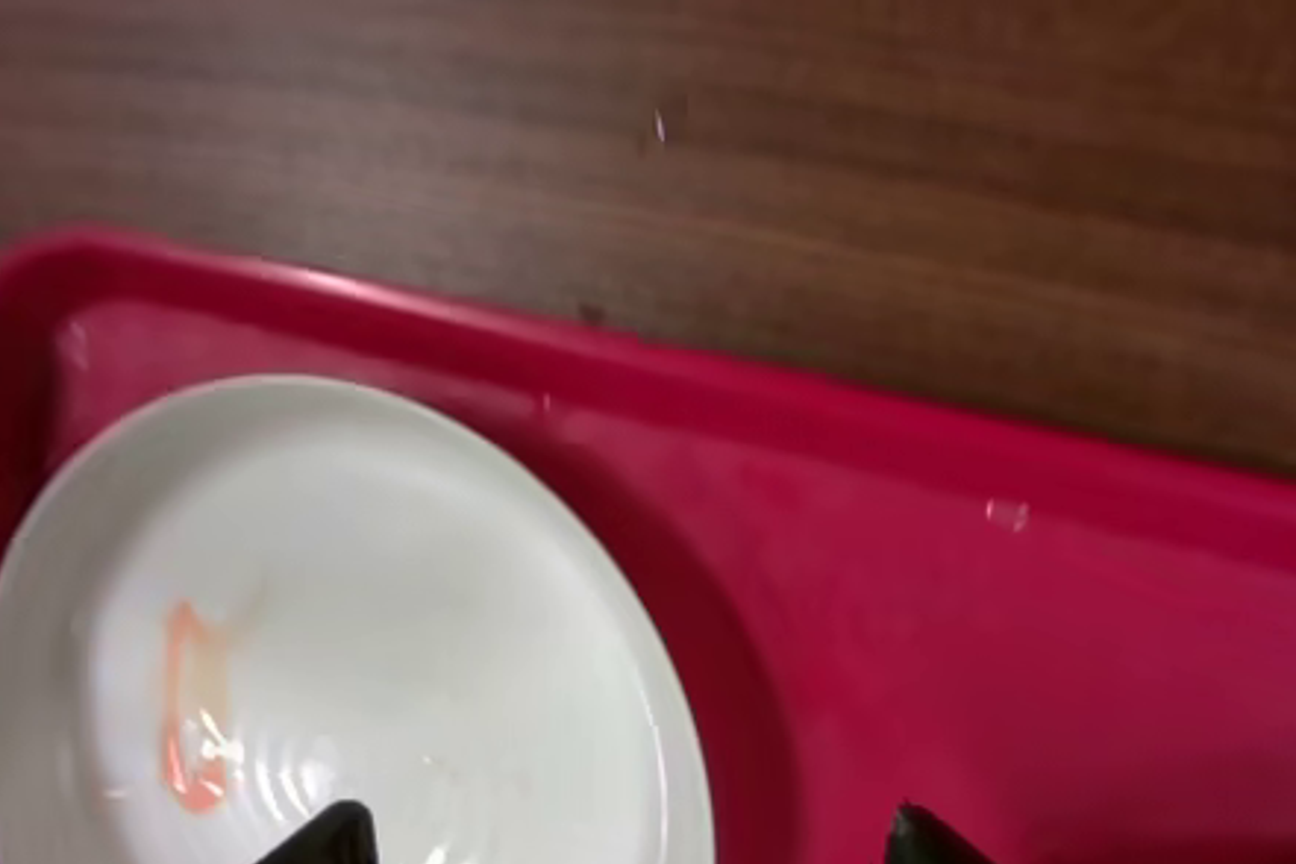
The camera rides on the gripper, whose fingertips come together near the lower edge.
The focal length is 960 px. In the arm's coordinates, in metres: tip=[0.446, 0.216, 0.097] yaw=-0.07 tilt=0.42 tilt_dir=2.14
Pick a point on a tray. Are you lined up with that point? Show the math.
Tray: pixel (1209, 677)
Going straight down, the gripper lands at: (762, 627)
Offset right in the image ≈ 0.082 m
Offset up in the image ≈ -0.004 m
Image right, in the arm's axes = (cos(yaw), sin(yaw)) = (cos(-0.07), sin(-0.07)) = (0.998, -0.070)
Image up, in the arm's axes = (-sin(yaw), cos(yaw)) = (0.070, 0.998)
Move = offset right × image right + offset up × image up = 0.082 × (0.998, -0.070) + (-0.004) × (0.070, 0.998) = (0.082, -0.010) m
Target = tip + move = (0.446, 0.216) + (0.082, -0.010) = (0.528, 0.206) m
Length of the move = √(0.082² + (-0.010)²) = 0.083 m
Lined up (within 0.02 m)? 0.083 ≥ 0.02, so no
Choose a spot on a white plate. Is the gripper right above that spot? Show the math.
White plate: pixel (295, 551)
Going straight down, the gripper lands at: (762, 627)
Offset right in the image ≈ -0.107 m
Offset up in the image ≈ 0.011 m
Image right, in the arm's axes = (cos(yaw), sin(yaw)) = (cos(-0.07), sin(-0.07)) = (0.998, -0.070)
Image up, in the arm's axes = (-sin(yaw), cos(yaw)) = (0.070, 0.998)
Move = offset right × image right + offset up × image up = -0.107 × (0.998, -0.070) + 0.011 × (0.070, 0.998) = (-0.106, 0.018) m
Target = tip + move = (0.446, 0.216) + (-0.106, 0.018) = (0.340, 0.234) m
Length of the move = √((-0.106)² + 0.018²) = 0.108 m
Lined up (within 0.02 m)? 0.108 ≥ 0.02, so no
